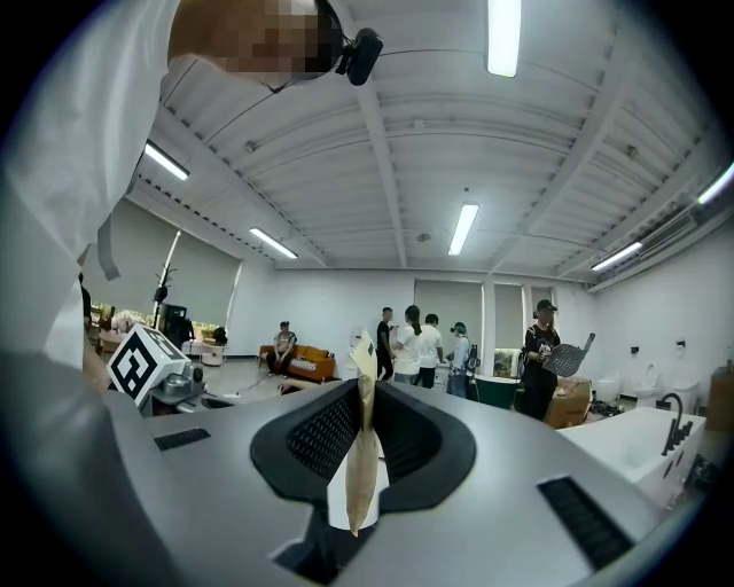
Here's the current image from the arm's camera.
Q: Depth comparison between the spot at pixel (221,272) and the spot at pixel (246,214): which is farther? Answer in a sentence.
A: It would be the spot at pixel (221,272).
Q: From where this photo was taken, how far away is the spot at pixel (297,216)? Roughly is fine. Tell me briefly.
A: Roughly 9 ft.
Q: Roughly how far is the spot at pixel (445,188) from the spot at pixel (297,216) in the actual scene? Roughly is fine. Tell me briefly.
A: Around 7 ft, point to point.
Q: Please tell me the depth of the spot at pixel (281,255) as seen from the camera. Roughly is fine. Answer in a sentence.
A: The camera is 14 ft from the spot at pixel (281,255).
